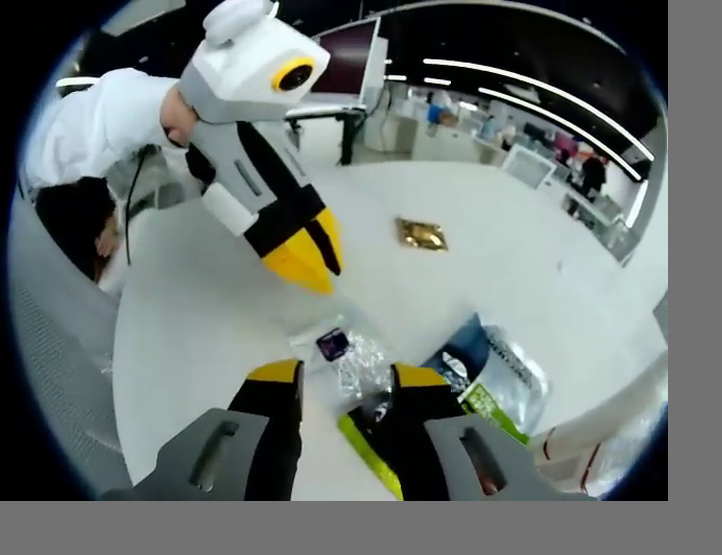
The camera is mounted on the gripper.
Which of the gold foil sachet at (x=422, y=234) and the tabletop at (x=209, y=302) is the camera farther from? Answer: the gold foil sachet
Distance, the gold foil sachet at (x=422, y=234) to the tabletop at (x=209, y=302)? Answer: ~24.8 centimeters
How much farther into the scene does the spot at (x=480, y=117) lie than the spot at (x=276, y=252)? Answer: ~240.6 centimeters
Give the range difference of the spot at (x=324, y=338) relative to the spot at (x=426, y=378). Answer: ~7.2 centimeters
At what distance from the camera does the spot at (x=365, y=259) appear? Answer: ~22.5 centimeters
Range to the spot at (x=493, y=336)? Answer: ~15.6 centimeters
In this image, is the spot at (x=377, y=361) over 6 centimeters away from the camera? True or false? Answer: true
